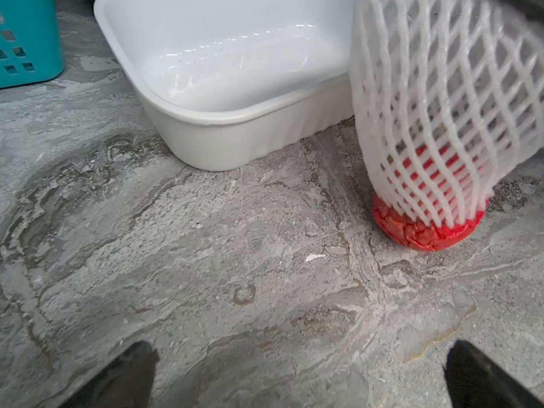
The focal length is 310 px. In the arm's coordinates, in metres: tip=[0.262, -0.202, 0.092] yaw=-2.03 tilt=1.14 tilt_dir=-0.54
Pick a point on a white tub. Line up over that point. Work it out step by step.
White tub: at (252, 139)
Where the gripper would land: (275, 394)
Error right in the image ≈ -0.027 m
Error up in the image ≈ 0.131 m
Image right, in the arm's axes = (cos(yaw), sin(yaw)) = (cos(-2.03), sin(-2.03)) = (-0.443, -0.896)
Image up, in the arm's axes = (-sin(yaw), cos(yaw)) = (0.896, -0.443)
Move = error right · image right + error up · image up = -0.027 · (-0.443, -0.896) + 0.131 · (0.896, -0.443) = (0.129, -0.034) m
Goal = tip + move = (0.262, -0.202) + (0.129, -0.034) = (0.391, -0.236) m
Length of the move = √(0.129² + (-0.034)²) = 0.133 m
Lined up already (within 0.02 m)? 0.133 ≥ 0.02, so no
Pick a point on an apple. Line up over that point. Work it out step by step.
Apple: at (424, 233)
Where the gripper would land: (275, 394)
Error right in the image ≈ 0.086 m
Error up in the image ≈ 0.079 m
Image right, in the arm's axes = (cos(yaw), sin(yaw)) = (cos(-2.03), sin(-2.03)) = (-0.443, -0.896)
Image up, in the arm's axes = (-sin(yaw), cos(yaw)) = (0.896, -0.443)
Move = error right · image right + error up · image up = 0.086 · (-0.443, -0.896) + 0.079 · (0.896, -0.443) = (0.033, -0.112) m
Goal = tip + move = (0.262, -0.202) + (0.033, -0.112) = (0.295, -0.314) m
Length of the move = √(0.033² + (-0.112)²) = 0.117 m
Lined up already (within 0.02 m)? 0.117 ≥ 0.02, so no
